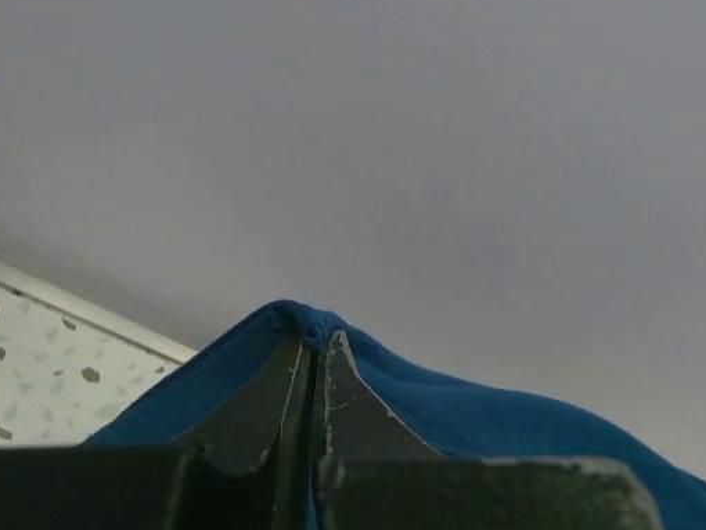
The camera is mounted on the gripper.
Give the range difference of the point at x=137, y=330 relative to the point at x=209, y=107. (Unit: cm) About 20.5 centimeters
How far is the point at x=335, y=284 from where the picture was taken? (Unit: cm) About 51.5 centimeters
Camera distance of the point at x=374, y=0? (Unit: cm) About 31.9 centimeters
